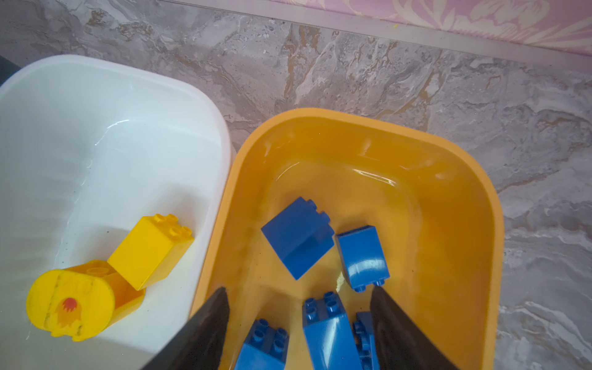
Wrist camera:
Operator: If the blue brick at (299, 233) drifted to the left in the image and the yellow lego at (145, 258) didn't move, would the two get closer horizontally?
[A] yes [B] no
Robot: [A] yes
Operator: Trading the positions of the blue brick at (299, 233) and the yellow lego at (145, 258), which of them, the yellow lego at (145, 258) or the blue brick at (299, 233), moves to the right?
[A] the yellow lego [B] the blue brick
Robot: [A] the yellow lego
